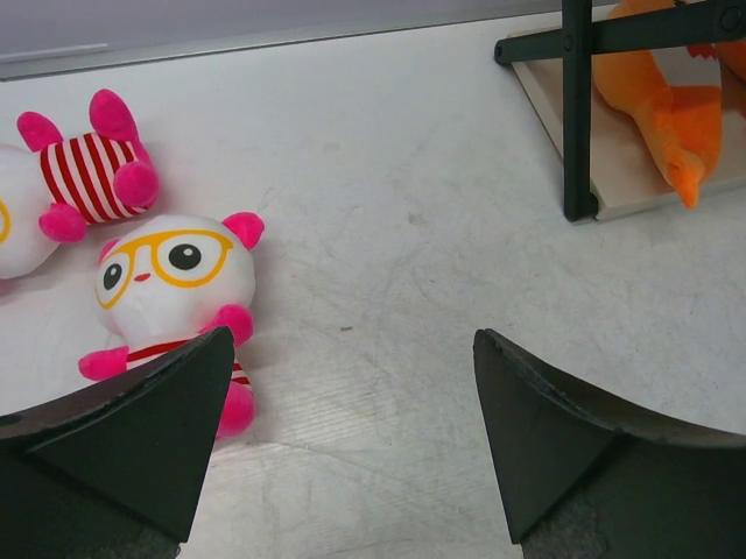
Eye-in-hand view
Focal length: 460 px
- Poking the stuffed toy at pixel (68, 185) so it moves toward the image's vertical centre line: right or left side? Format: JSON
- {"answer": "left"}
- Right or left: which direction should I push the stuffed toy to widen its gap from the photo's centre line? Format: JSON
- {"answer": "left"}
